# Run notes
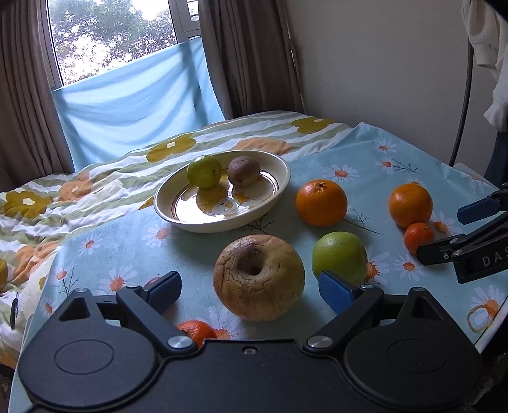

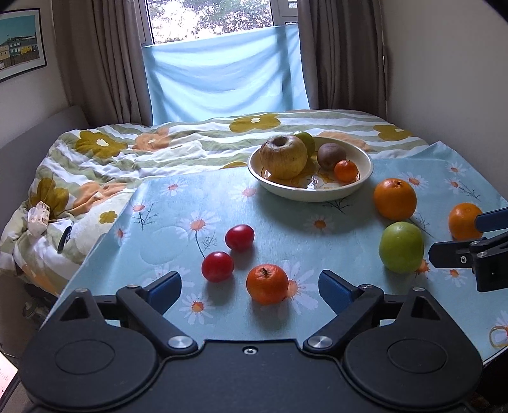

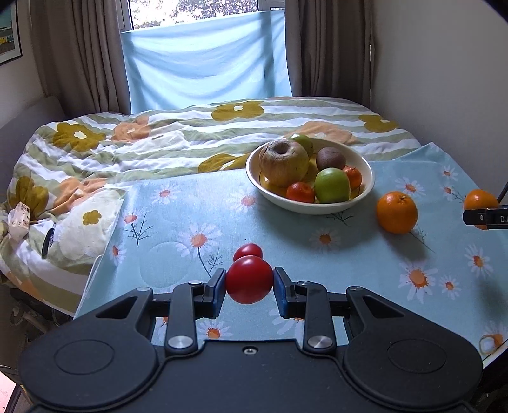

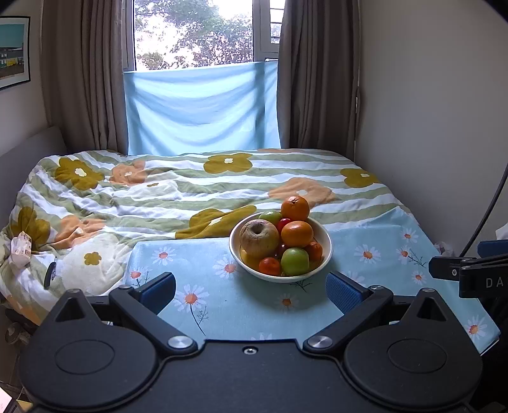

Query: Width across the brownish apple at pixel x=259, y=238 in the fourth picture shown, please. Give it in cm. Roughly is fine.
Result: Something like 7 centimeters.
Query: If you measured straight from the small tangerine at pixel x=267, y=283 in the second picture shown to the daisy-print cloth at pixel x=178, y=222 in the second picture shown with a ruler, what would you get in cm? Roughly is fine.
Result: Roughly 18 centimeters.
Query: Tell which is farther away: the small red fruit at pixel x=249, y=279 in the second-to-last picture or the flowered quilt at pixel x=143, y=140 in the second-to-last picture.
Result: The flowered quilt sits farther back.
